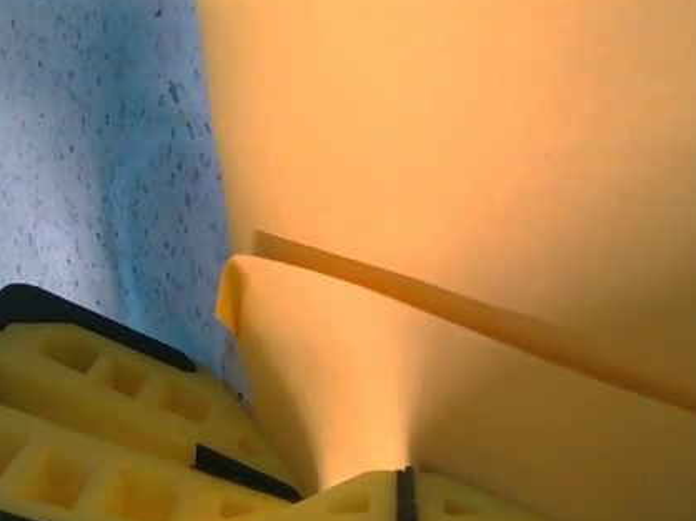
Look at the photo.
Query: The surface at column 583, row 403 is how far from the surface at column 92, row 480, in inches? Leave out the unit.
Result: 2.8
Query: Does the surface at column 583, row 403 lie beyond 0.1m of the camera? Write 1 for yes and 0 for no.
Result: 0
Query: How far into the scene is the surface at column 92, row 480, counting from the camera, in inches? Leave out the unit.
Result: 3.8
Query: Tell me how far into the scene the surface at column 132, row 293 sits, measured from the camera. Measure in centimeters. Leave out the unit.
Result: 17.0
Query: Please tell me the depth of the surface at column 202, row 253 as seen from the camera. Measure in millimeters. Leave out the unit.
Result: 136
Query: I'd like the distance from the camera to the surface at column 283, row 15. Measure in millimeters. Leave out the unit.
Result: 100
